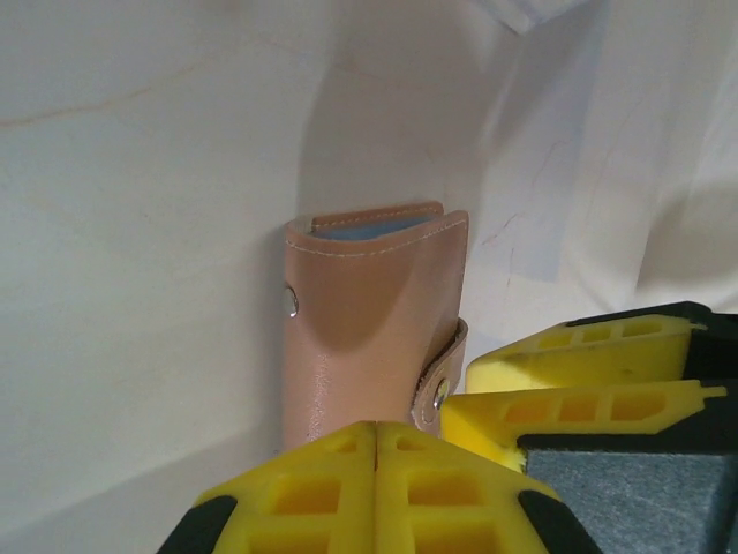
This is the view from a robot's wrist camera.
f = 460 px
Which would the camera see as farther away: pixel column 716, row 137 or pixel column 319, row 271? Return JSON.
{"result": "pixel column 716, row 137"}
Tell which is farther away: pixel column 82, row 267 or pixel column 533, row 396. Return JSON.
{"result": "pixel column 533, row 396"}
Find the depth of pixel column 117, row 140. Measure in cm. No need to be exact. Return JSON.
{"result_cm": 8}
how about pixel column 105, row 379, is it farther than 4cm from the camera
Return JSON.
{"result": true}
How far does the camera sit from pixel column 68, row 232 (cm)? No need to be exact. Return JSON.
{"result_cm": 7}
